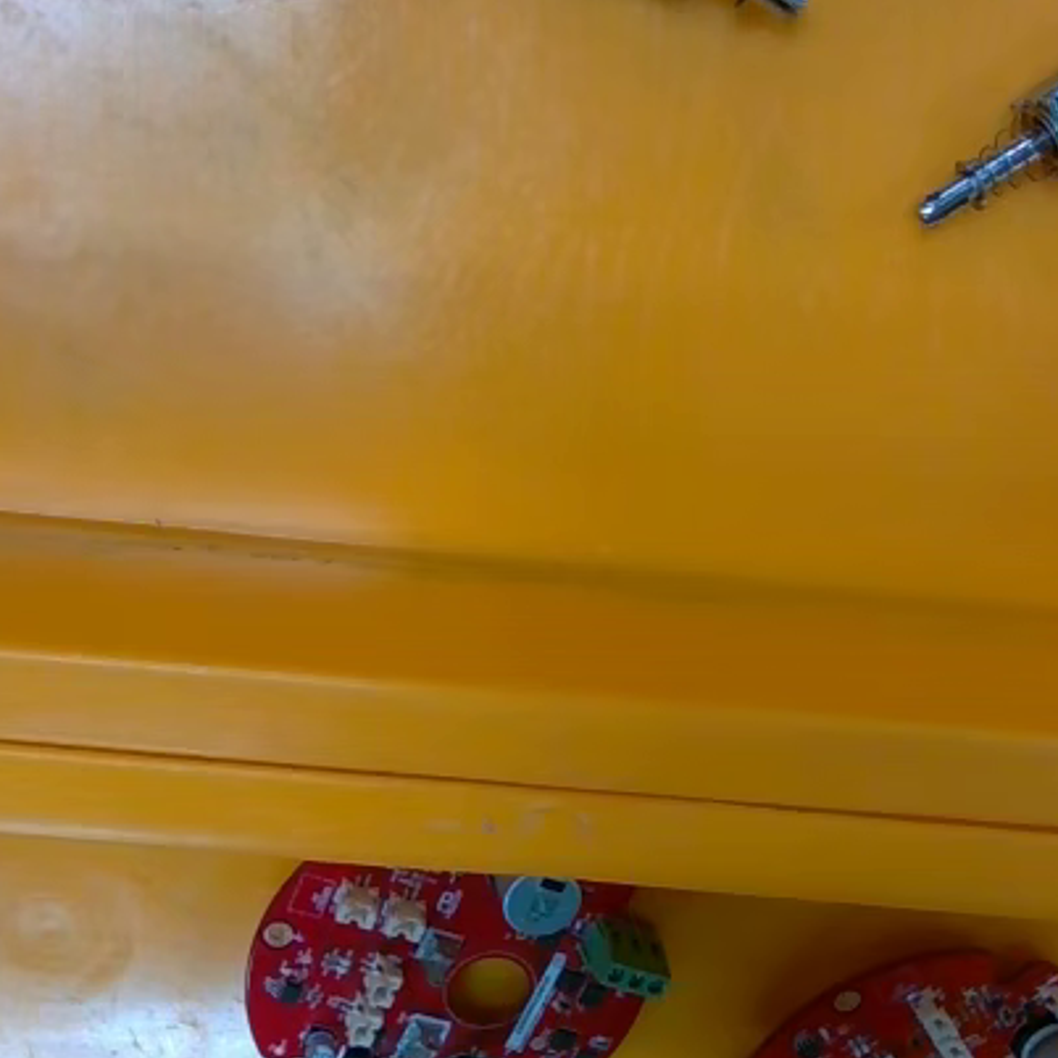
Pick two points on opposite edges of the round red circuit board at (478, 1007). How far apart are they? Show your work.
Physical size ≈ 8.8 cm
Edges: (249, 989), (632, 1020)
Size in the image = √((632 − 249)² + (1020 − 989)²) = 384 px
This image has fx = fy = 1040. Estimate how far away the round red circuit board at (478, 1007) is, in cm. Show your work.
Depth = focal length × physical size ÷ size in the image = 1040 × 8.8 ÷ 384 = 23.8 cm
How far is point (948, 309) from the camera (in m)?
0.197
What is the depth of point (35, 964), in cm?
24.0
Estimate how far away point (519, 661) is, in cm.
16.2
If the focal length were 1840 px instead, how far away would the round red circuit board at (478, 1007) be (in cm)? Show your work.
Depth = focal length × physical size ÷ size in the image = 1840 × 8.8 ÷ 384 = 42.2 cm
